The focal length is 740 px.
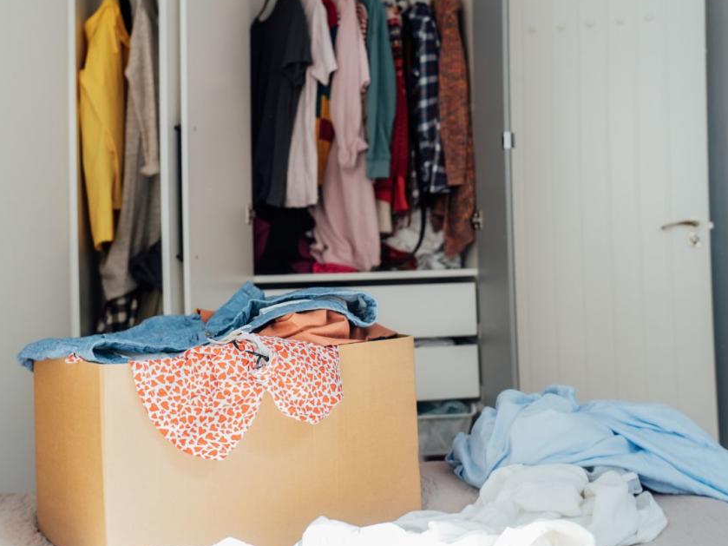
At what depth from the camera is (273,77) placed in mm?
2664

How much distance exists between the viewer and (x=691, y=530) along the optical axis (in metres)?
1.02

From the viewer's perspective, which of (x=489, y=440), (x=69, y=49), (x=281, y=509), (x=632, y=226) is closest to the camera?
(x=281, y=509)

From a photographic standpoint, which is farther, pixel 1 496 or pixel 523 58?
pixel 523 58

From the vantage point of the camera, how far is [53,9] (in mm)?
2169

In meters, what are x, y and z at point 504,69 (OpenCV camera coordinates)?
(0.44, -0.64, 2.33)

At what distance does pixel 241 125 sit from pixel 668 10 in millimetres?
1496

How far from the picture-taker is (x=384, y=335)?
1.25 m

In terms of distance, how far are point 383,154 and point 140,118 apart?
89 cm

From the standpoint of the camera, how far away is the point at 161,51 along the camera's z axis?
181 cm

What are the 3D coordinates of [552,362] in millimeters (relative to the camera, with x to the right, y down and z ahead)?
(647, 308, 2551)

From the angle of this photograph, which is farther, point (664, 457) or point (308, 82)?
point (308, 82)

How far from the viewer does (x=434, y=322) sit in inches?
103

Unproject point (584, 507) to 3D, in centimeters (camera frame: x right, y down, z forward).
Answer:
(31, 33, 103)

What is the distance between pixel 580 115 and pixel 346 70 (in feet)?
2.74

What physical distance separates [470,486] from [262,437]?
45 centimetres

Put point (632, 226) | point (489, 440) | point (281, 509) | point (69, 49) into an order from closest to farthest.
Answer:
point (281, 509) < point (489, 440) < point (69, 49) < point (632, 226)

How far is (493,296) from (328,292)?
134 centimetres

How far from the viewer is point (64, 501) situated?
1.00 metres

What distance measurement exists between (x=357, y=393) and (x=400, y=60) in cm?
191

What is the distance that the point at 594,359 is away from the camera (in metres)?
2.54

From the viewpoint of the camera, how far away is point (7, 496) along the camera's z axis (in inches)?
49.1

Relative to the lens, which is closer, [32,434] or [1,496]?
[1,496]
